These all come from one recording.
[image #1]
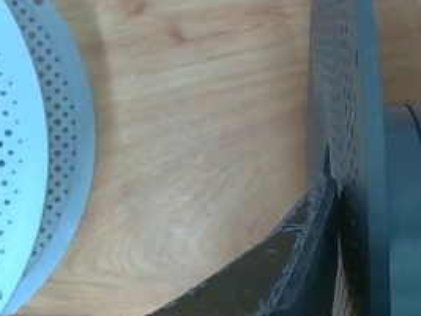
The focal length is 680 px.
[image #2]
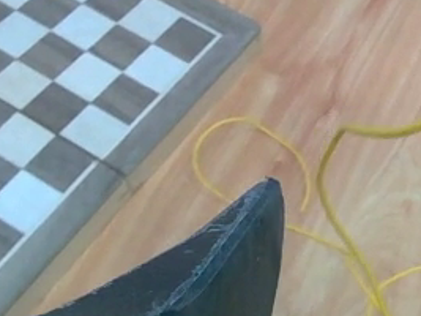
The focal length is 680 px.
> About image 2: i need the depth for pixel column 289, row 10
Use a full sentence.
The camera is separated from pixel column 289, row 10 by 20.6 inches.
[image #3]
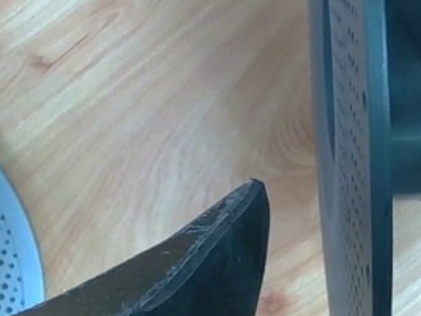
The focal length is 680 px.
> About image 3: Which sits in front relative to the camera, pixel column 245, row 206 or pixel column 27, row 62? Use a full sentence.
Comparing how far pixel column 245, row 206 and pixel column 27, row 62 are from the camera, the nearer is pixel column 245, row 206.
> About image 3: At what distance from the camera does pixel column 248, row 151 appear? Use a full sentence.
By my estimate, pixel column 248, row 151 is 11.9 inches from the camera.
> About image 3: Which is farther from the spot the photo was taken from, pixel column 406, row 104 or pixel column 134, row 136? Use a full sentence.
Checking pixel column 406, row 104 against pixel column 134, row 136, the farther from the camera turns out to be pixel column 134, row 136.
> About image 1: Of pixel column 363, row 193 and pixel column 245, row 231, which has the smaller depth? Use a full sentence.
Comparing pixel column 363, row 193 with pixel column 245, row 231, the nearer to the camera is pixel column 363, row 193.
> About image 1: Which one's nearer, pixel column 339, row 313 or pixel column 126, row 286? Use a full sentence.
Between pixel column 339, row 313 and pixel column 126, row 286, the lens is nearest to pixel column 339, row 313.
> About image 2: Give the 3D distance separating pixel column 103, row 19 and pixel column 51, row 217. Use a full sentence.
A straight line from pixel column 103, row 19 to pixel column 51, row 217 would be 5.8 inches long.
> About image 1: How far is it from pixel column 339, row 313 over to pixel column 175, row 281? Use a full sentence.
The direct distance between pixel column 339, row 313 and pixel column 175, row 281 works out to 7.5 inches.
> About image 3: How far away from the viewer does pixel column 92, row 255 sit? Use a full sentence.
The estimated depth of pixel column 92, row 255 from the camera is 12.4 inches.
